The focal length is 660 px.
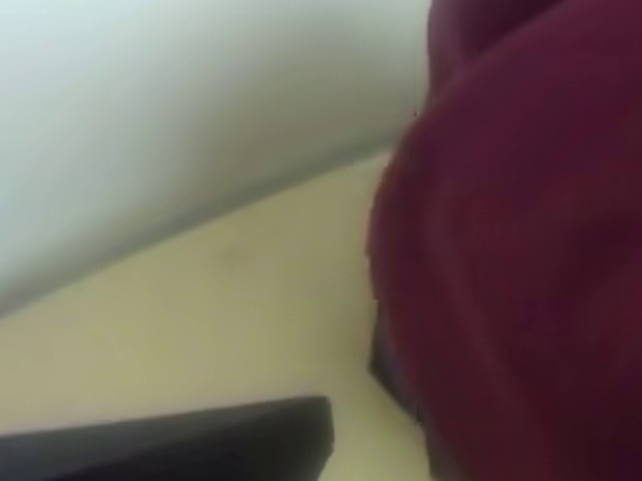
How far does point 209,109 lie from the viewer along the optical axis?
0.53m

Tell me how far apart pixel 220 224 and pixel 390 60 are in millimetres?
185

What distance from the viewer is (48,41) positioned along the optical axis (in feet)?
1.56

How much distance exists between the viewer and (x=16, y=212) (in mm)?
599

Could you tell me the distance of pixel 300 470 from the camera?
4.46 inches

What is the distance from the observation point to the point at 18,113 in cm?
52.1

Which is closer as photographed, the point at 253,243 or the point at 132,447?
the point at 132,447

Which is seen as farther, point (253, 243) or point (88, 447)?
point (253, 243)

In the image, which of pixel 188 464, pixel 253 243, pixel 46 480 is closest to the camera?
pixel 46 480

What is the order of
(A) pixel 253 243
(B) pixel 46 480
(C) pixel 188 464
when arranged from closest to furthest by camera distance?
(B) pixel 46 480
(C) pixel 188 464
(A) pixel 253 243

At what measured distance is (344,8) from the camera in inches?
18.43

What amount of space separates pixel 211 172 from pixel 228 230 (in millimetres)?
156

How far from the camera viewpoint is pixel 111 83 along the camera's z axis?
20.02 inches

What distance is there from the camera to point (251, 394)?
342mm

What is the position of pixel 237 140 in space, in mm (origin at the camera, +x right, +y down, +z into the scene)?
(-73, -83, 553)

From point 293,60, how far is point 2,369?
333mm

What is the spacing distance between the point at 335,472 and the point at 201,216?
0.36 metres

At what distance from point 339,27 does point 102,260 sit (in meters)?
0.34

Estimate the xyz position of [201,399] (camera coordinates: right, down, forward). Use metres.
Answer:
(-0.070, 0.086, 0.356)

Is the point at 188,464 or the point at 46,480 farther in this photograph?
the point at 188,464

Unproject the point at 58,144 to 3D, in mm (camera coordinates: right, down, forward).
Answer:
(-238, -82, 546)

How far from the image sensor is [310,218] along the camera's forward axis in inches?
15.89

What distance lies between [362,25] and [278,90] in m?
0.09
